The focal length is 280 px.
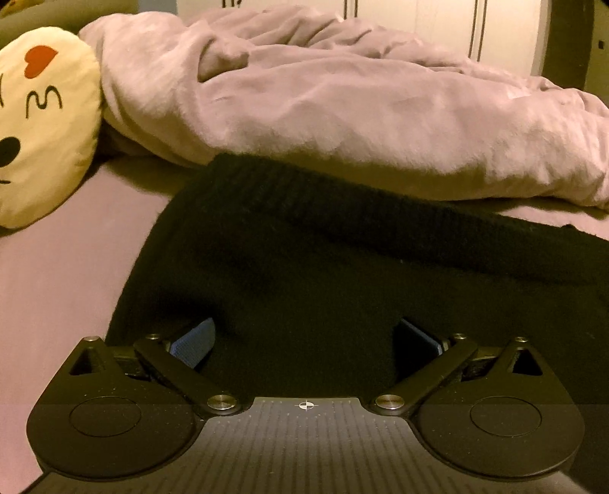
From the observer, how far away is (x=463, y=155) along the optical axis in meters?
0.211

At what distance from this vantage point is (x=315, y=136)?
20.5 cm

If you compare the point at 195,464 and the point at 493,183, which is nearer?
the point at 195,464

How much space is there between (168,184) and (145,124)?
7.2cm

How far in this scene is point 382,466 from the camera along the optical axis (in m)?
0.042

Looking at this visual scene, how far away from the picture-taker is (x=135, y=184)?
28.4cm

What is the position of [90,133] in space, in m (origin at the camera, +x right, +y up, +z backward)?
(-0.285, 0.157, -0.272)

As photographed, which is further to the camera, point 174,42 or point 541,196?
point 541,196

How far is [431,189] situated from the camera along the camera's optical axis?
22.8 cm

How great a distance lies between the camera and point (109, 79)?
9.41 inches

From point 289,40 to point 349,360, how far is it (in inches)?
23.03

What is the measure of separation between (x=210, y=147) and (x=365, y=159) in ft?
0.409

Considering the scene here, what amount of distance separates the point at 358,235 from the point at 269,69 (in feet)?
0.666

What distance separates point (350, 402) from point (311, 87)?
24.1cm

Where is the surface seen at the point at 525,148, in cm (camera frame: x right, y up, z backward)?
(22.1, 10.5, -20.9)

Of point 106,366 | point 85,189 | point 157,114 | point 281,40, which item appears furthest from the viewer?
point 281,40

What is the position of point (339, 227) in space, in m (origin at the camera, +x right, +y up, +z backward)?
(0.018, 0.014, -0.152)

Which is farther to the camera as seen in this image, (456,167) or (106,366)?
(456,167)

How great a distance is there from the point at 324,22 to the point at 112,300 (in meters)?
0.626

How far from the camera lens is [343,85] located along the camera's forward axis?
0.722ft

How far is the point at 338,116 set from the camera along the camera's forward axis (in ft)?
0.676

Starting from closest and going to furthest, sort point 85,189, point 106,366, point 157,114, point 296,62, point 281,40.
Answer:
point 106,366
point 157,114
point 296,62
point 85,189
point 281,40

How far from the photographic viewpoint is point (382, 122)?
0.684ft
